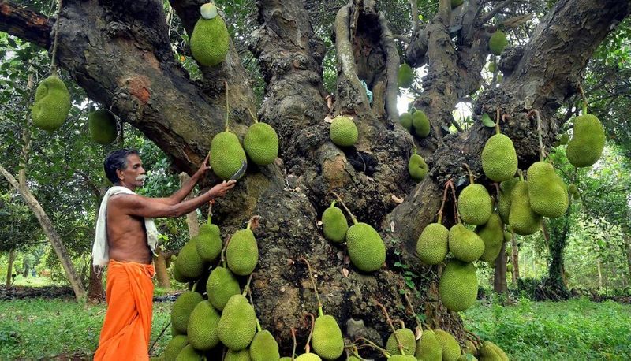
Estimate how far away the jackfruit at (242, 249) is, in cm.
202.3
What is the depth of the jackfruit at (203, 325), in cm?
196.4
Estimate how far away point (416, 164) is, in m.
2.78
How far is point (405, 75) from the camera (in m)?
4.28
